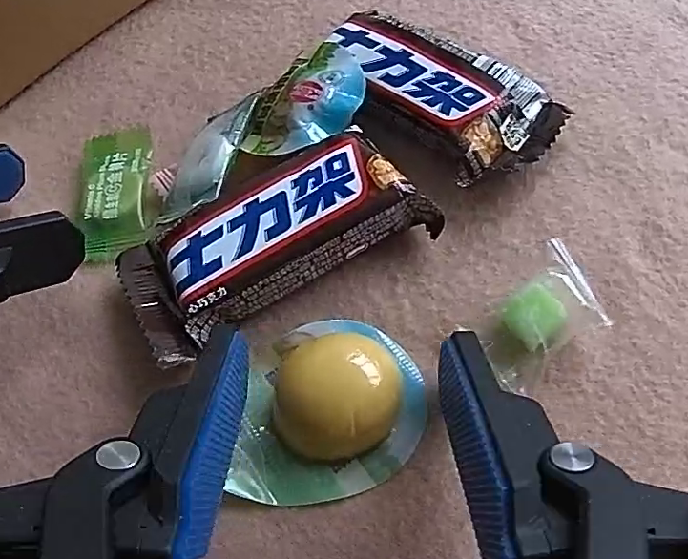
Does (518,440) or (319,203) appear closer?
(518,440)

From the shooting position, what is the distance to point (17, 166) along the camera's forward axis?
0.536 feet

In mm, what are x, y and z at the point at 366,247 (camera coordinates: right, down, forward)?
(6, -8, 143)

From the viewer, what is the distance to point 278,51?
0.193 metres

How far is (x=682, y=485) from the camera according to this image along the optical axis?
111 millimetres

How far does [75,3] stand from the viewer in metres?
0.195

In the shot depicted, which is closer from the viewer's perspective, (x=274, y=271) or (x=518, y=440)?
(x=518, y=440)

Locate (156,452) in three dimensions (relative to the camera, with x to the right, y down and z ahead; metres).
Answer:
(-0.028, 0.027, 0.084)

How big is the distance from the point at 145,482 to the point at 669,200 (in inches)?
5.66

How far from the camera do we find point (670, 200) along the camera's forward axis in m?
0.144

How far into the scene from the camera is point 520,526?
2.82 inches

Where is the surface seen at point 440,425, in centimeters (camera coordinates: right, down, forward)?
(2.1, 3.3, 12.7)

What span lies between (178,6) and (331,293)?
151 millimetres

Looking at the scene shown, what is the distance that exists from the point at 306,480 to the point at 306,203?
2.50 inches

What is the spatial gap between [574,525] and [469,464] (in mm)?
26

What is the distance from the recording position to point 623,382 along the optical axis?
124 millimetres

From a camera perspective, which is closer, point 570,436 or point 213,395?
point 213,395

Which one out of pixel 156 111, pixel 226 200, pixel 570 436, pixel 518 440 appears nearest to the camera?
pixel 518 440

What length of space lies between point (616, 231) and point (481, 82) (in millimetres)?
54

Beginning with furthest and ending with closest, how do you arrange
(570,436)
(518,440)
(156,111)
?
(156,111) > (570,436) > (518,440)

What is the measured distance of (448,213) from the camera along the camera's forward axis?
0.502ft

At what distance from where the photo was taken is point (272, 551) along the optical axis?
0.117 meters

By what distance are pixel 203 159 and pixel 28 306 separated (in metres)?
0.068
